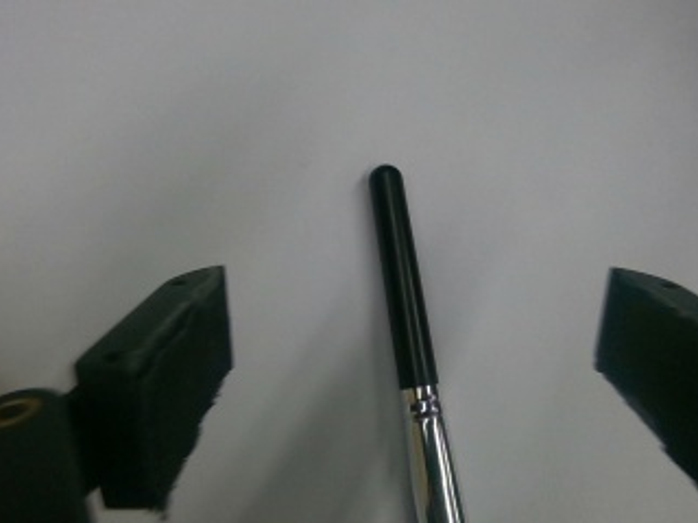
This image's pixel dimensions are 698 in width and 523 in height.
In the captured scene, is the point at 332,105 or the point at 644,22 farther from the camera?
the point at 644,22

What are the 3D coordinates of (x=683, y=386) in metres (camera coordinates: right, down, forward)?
(0.053, 0.020, 0.071)

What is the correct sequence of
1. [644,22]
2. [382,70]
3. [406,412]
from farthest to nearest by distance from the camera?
[644,22]
[382,70]
[406,412]

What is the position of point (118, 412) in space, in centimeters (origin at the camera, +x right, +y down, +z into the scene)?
(-3.1, 2.1, 6.6)

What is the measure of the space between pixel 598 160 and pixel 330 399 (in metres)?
0.141

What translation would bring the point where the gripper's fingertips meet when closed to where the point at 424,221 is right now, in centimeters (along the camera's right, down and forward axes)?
(1.2, -2.2, 5.8)

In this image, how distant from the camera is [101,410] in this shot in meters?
0.066

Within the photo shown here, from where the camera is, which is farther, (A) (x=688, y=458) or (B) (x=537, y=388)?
(B) (x=537, y=388)

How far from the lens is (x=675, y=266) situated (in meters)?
0.175

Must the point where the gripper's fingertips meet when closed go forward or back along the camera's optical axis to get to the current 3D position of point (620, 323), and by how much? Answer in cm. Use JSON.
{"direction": "back", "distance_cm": 2.7}

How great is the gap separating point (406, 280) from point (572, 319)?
0.064 m

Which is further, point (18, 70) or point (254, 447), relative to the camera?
point (18, 70)

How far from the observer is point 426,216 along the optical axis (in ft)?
0.562

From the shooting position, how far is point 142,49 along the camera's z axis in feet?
0.594

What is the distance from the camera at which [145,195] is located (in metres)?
0.164

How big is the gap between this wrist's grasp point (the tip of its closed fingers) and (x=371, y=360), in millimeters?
48

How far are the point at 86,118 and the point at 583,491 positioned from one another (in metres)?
0.210

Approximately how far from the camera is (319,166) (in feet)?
0.568

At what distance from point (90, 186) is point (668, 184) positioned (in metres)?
0.219

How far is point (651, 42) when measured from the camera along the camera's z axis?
208 millimetres

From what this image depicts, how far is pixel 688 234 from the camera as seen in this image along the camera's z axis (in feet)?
0.590

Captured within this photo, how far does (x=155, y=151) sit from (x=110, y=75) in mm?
36

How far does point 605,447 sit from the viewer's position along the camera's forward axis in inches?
5.98

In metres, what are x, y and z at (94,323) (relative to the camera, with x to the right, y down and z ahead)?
(-0.078, 0.019, 0.149)

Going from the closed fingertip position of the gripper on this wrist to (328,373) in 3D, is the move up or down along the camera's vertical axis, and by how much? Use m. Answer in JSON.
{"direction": "down", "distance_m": 0.028}

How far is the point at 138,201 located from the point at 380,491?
0.122 meters

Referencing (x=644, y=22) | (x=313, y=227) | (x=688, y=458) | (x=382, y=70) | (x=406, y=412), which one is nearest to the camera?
(x=688, y=458)
